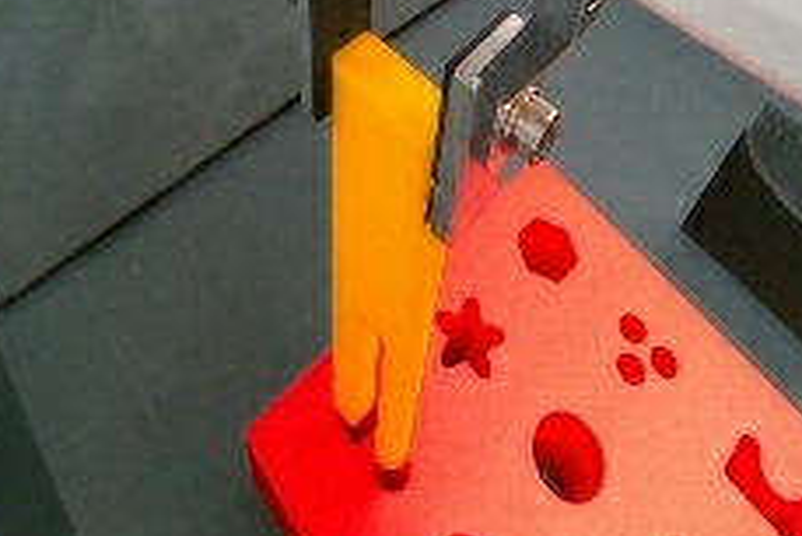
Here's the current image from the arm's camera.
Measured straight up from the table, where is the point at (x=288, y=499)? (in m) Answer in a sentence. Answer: It's 0.049 m up.
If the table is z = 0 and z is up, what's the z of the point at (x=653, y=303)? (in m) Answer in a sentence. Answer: Its height is 0.050 m.
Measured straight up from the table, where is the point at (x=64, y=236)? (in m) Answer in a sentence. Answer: It's 0.015 m up.
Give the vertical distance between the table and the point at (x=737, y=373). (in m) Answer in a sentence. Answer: Its height is 0.049 m.
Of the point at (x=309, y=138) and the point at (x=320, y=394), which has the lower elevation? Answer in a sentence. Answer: The point at (x=309, y=138) is lower.
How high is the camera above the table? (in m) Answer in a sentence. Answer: The camera is at 0.301 m.
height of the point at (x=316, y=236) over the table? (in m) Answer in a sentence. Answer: It's 0.000 m up.
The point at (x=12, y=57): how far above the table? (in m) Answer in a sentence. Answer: It's 0.082 m up.
